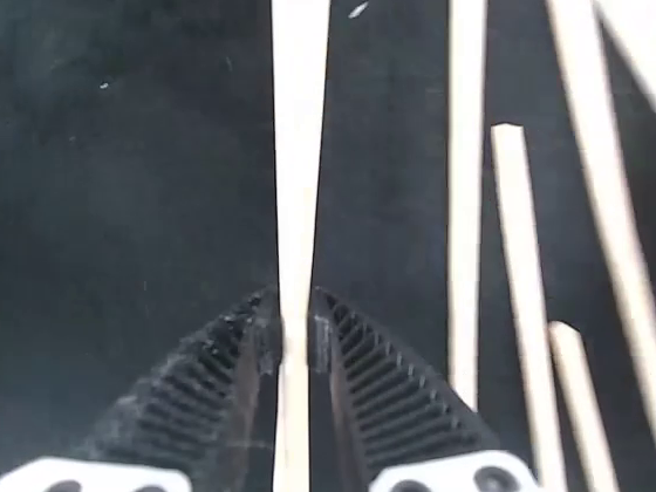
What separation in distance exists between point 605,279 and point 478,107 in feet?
0.213

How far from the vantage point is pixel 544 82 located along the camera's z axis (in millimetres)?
144

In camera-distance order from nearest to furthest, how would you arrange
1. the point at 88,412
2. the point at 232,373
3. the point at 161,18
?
1. the point at 232,373
2. the point at 161,18
3. the point at 88,412

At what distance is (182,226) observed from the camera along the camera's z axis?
0.510 ft

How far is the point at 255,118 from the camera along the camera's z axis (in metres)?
0.146

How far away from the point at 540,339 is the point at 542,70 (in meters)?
0.079

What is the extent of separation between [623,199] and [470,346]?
0.201 feet

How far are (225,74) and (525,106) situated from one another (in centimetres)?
8.2

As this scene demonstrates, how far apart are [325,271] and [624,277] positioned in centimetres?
8.9

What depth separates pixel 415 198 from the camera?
0.153 m

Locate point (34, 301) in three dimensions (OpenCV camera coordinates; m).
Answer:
(-0.089, 0.017, 0.162)

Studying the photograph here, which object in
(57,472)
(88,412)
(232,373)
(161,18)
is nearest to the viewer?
(57,472)

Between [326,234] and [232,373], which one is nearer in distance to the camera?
[232,373]

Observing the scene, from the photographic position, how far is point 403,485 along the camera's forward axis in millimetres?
78

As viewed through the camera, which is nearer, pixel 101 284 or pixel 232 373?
pixel 232 373

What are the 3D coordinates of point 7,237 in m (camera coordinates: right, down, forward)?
(-0.094, -0.003, 0.156)

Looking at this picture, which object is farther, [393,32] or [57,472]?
[393,32]

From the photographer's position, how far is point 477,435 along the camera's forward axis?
8.9 cm

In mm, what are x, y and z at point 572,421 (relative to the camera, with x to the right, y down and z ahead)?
(79, 56, 174)

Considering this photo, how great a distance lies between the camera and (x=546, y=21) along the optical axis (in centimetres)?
13.9

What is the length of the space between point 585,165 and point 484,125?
0.102 feet

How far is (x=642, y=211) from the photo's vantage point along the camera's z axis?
15.4 centimetres

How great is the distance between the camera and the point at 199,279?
16.0 cm
